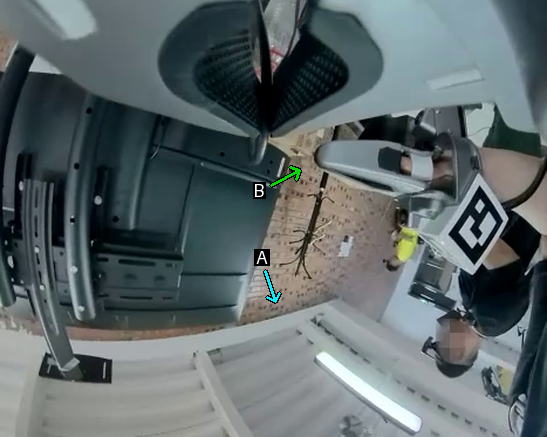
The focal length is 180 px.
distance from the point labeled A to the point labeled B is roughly four feet
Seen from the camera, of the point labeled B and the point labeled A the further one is the point labeled A.
